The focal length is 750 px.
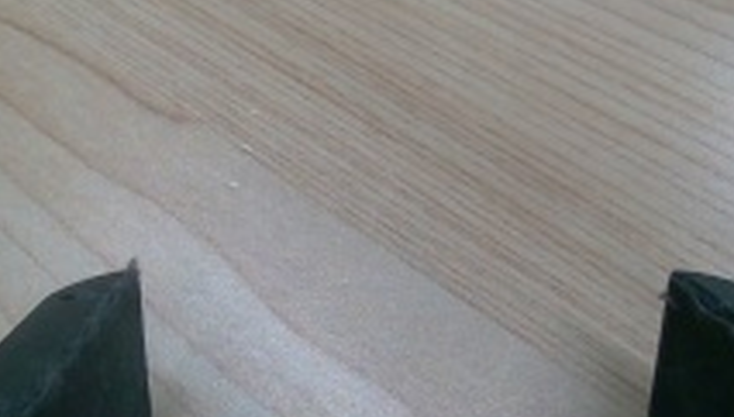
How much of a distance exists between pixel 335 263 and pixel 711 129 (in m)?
0.07

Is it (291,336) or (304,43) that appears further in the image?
(304,43)

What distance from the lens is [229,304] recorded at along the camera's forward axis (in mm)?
113

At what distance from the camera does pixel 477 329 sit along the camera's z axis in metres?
0.11

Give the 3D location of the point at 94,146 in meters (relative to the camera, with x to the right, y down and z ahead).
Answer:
(-0.047, -0.011, 0.130)

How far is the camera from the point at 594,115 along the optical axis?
13.7cm

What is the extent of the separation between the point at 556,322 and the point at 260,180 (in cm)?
5.3

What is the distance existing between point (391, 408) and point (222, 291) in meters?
0.03

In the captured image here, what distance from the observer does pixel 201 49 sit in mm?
143

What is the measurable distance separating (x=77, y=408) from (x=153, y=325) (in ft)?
0.14

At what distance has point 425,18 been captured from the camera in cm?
14.9

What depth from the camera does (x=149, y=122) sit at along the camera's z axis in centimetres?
13.3

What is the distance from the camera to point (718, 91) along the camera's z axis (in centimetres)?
14.1

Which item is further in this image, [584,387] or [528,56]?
[528,56]

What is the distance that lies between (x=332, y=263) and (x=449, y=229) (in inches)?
0.79

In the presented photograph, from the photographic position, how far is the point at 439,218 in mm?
123

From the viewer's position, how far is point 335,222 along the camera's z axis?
0.12m

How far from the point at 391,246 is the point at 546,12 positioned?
6.3 centimetres

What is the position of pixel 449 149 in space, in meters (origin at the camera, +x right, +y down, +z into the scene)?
(0.014, -0.010, 0.131)

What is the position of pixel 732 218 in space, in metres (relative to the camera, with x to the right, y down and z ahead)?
(0.060, 0.002, 0.125)
